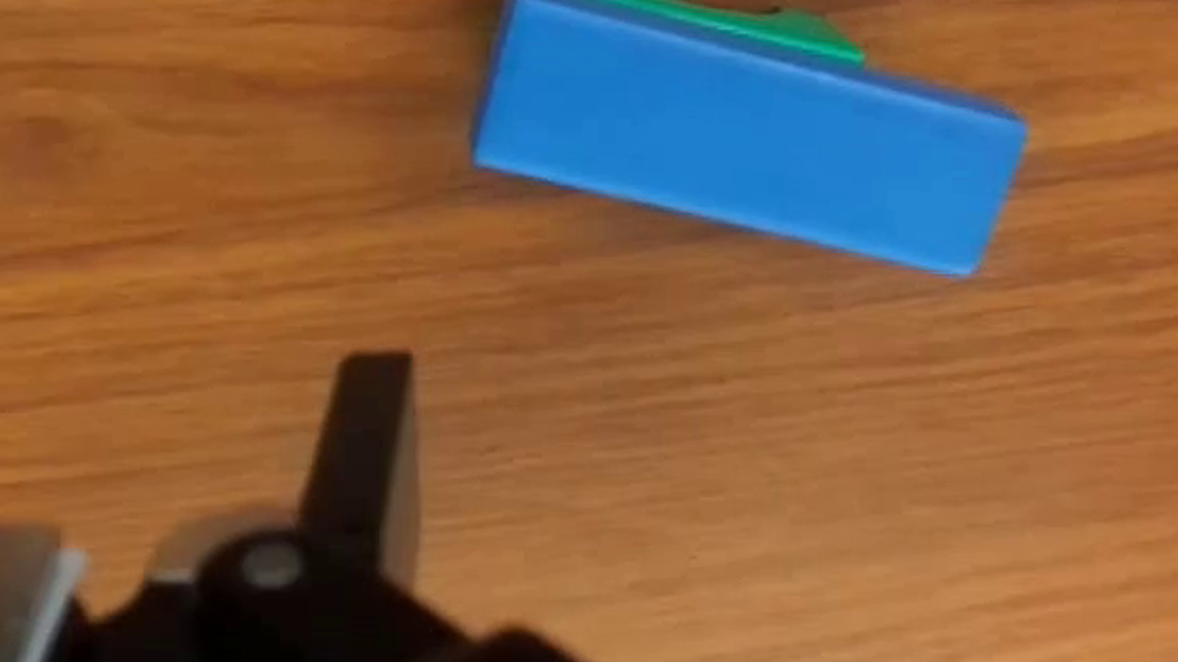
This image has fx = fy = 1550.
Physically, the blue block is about 3.4 in in length.
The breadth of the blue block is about 1.2 in.
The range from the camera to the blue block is 9.8 in.
